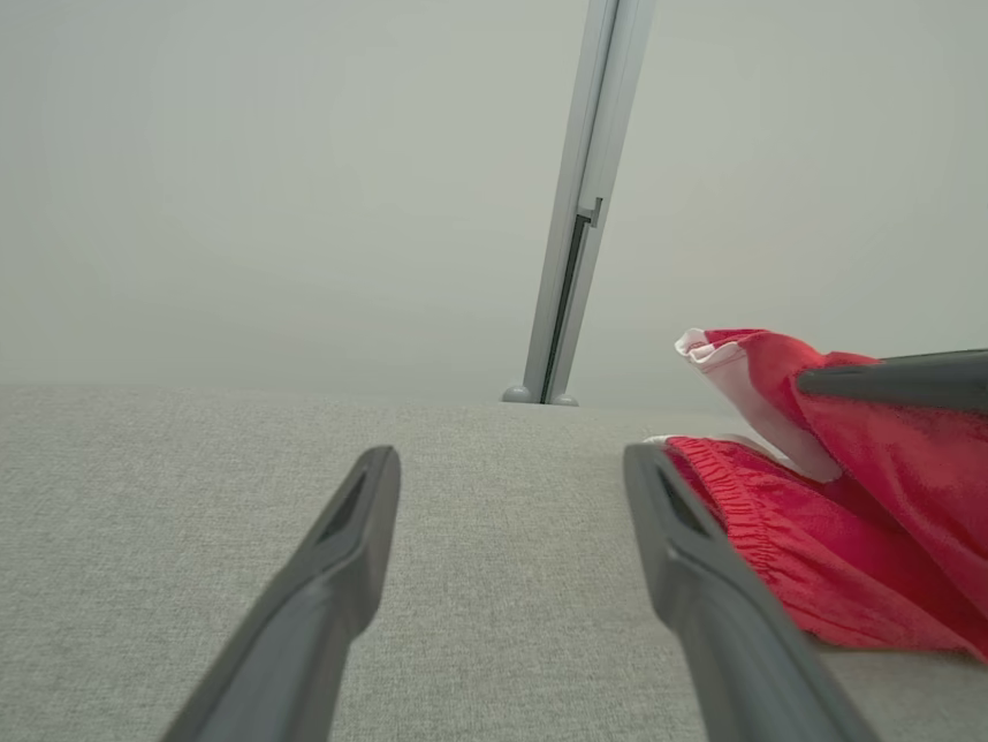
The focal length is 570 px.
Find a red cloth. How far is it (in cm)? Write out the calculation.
Location: (901, 555)
Edge pixels: (830, 641), (893, 407)
Apparent size = sqrt((893 - 830)**2 + (641 - 407)**2) = 242 px
Physical size ~ 11.3 cm
Distance from the camera = focal length * physical size / apparent size = 570 * 11.3 / 242 = 26.6 cm
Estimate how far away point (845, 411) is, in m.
0.25
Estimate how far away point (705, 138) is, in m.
0.68
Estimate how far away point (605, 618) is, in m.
0.26
